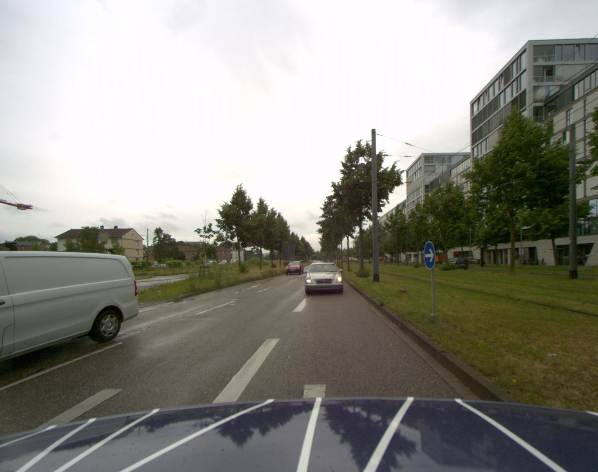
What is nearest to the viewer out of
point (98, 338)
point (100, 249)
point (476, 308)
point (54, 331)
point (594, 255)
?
point (54, 331)

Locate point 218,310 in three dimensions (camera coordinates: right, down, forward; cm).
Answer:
(-284, 270, 973)

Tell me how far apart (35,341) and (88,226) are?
287 feet

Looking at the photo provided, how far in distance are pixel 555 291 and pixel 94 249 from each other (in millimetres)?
89755

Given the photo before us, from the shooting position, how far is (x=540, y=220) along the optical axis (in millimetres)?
26829

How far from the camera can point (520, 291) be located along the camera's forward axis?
1024 cm

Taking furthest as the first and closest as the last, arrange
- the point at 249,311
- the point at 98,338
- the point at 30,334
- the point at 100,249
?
1. the point at 100,249
2. the point at 249,311
3. the point at 98,338
4. the point at 30,334

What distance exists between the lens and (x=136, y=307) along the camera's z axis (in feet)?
21.9

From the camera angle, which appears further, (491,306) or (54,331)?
(491,306)

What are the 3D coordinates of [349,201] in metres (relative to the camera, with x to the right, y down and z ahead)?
(3.55, -2.34, 18.79)

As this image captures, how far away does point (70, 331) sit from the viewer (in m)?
5.04

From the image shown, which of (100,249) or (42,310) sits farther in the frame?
(100,249)

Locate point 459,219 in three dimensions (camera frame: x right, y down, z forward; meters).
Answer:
(16.74, -1.75, 27.23)

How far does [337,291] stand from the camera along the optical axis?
13.1 metres

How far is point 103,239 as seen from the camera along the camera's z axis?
278 ft

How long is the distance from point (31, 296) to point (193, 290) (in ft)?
33.3

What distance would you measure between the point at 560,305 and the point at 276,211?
45.8 metres

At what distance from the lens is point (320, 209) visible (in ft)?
100

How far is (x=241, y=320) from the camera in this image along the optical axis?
7818 mm

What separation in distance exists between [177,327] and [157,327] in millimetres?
558

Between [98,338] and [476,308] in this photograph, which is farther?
[476,308]

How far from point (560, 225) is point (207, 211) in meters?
34.0

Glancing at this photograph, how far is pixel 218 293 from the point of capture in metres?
16.2
